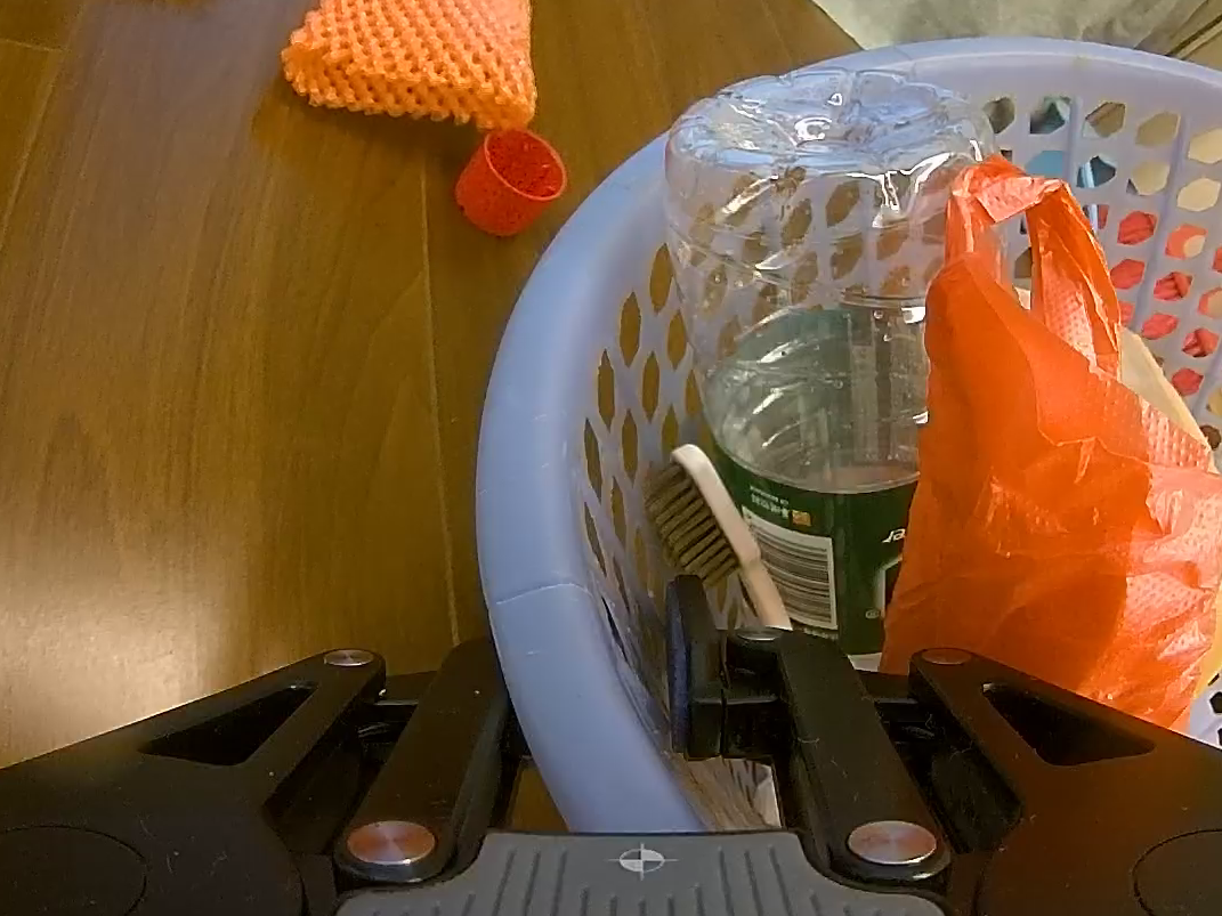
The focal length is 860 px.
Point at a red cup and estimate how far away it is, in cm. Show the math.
Pixel: (512, 177)
Endpoints: (477, 149), (540, 213)
Size in the image = sqrt((540 - 477)^2 + (213 - 149)^2) = 90 px
Physical size ≈ 3.2 cm
Distance = focal length * physical size / size in the image = 860 * 3.2 / 90 = 30.6 cm
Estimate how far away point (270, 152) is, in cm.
25.8
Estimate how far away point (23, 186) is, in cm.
19.6
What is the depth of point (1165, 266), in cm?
20.6
